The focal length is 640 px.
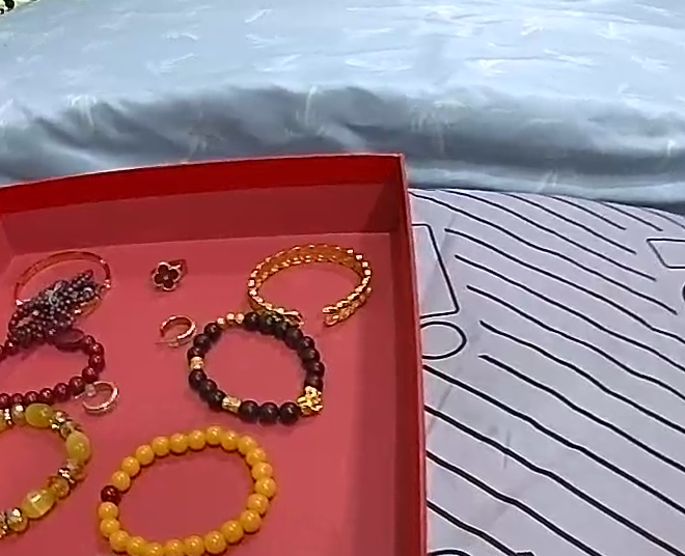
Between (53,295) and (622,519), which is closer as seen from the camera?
(622,519)

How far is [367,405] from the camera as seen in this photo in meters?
0.25

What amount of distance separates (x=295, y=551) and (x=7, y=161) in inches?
16.86

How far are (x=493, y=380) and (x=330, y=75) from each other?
290 millimetres

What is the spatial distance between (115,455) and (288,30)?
44.6 centimetres

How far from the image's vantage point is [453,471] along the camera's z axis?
227mm

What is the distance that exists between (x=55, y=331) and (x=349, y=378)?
148 mm

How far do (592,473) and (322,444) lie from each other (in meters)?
0.10

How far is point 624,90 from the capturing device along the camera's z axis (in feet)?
1.51

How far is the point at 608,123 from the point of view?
43.6 cm

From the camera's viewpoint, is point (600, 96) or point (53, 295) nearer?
point (53, 295)

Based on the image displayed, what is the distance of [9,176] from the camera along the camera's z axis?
489mm

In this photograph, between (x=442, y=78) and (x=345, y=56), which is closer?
(x=442, y=78)

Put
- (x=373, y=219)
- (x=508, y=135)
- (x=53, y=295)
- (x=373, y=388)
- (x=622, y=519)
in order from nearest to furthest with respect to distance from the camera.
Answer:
(x=622, y=519) < (x=373, y=388) < (x=53, y=295) < (x=373, y=219) < (x=508, y=135)

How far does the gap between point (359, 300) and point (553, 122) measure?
233 millimetres

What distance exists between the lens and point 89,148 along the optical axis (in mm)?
476

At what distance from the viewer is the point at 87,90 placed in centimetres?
48.0

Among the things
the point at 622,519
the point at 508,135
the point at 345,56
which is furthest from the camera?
the point at 345,56

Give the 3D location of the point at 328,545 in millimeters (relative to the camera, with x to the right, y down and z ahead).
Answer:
(-4, 90, 203)

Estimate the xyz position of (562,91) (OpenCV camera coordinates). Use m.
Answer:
(0.162, -0.144, 0.450)

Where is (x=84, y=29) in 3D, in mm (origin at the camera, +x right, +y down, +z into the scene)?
(-282, -294, 651)

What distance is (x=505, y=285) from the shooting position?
31.2 cm

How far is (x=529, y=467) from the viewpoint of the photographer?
227 mm
